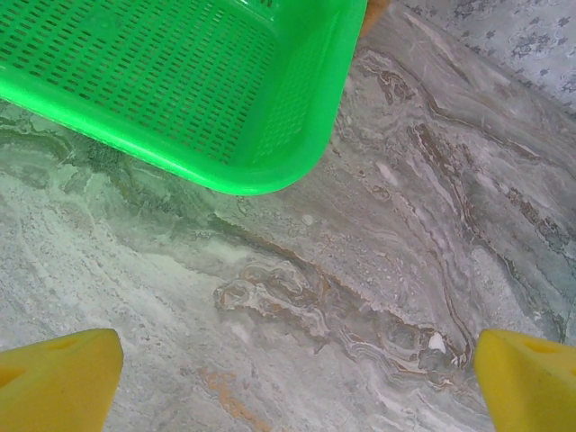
Check which of the green basket at <180, 81> and the point at <54, 223> is farther from the camera.
Answer: green basket at <180, 81>
Depth of the point at <127, 341> from the viewer (centimetres)? Digits only.
Answer: 24.5
Can you tell how far the point at <241, 157> is from the camera (centimetres)? Digits only.
Answer: 30.9
Is the point at <354, 418> more distant from the camera than 15 cm? Write 1 for yes and 0 for no.
Answer: 1
Find the depth of the point at <521, 166>. Use centimetres. Digits only.
Answer: 48.3
Please report the distance between the lens and the point at <409, 113>. Use centimetres. Digits only.
Answer: 42.1
